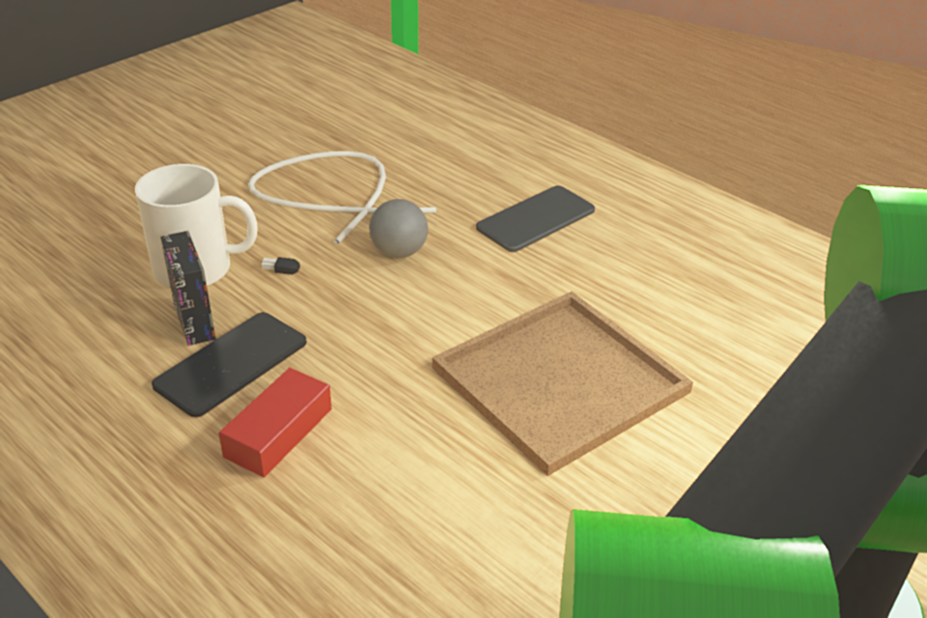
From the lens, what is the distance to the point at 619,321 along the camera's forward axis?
1.081 metres

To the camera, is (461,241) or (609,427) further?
(461,241)

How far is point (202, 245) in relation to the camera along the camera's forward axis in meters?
1.082

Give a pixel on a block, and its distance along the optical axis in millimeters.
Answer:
(275, 422), 906 millimeters

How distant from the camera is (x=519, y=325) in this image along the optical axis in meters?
1.058

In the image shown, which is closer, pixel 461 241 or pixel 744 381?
pixel 744 381

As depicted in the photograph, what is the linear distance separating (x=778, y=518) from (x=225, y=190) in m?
0.935

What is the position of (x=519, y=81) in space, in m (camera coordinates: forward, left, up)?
(3.475, -0.189, 0.775)

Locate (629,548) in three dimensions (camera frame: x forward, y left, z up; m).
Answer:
(0.462, -0.075, -0.109)

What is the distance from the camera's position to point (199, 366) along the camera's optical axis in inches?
39.32

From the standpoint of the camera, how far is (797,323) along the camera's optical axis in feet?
3.556

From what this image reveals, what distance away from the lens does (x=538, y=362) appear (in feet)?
3.353

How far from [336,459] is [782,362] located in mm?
461

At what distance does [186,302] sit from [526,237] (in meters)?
0.399

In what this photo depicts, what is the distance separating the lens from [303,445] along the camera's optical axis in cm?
93.1

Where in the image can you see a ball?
[398,228]

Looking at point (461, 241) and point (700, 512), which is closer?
point (700, 512)

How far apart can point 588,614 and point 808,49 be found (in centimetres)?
366.4

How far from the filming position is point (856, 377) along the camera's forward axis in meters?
0.520
